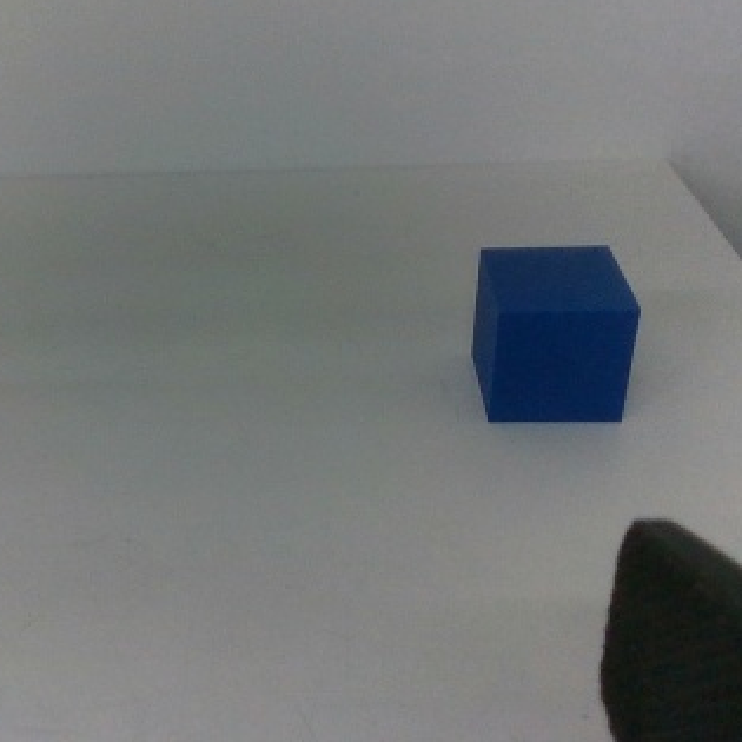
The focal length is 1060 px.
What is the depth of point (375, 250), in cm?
55.0
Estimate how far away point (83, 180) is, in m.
0.634
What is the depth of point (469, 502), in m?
0.382
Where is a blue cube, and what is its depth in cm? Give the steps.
Location: (554, 302)
Edges: (555, 248), (555, 420)
Size in pixels = 420 - 248 = 172 px
True size ≈ 6.8 cm
Depth = focal length * true size / size in pixels = 1060 * 6.8 / 172 = 41.9 cm
